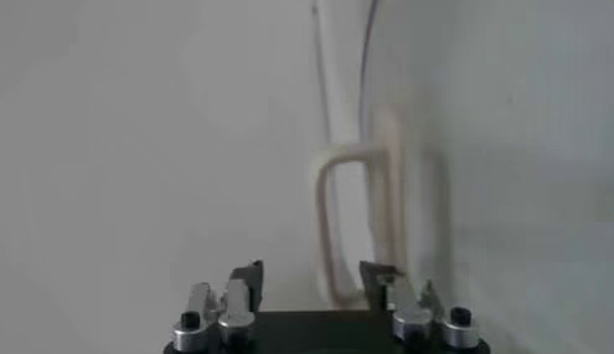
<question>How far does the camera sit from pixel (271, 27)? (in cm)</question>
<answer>50.1</answer>
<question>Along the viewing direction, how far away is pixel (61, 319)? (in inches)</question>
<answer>21.3</answer>
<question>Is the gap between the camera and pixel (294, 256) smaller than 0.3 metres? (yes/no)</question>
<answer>No.</answer>
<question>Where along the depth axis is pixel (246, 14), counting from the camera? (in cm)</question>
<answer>49.3</answer>
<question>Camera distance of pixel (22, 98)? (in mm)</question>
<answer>475</answer>
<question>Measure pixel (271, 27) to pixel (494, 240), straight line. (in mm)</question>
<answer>408</answer>
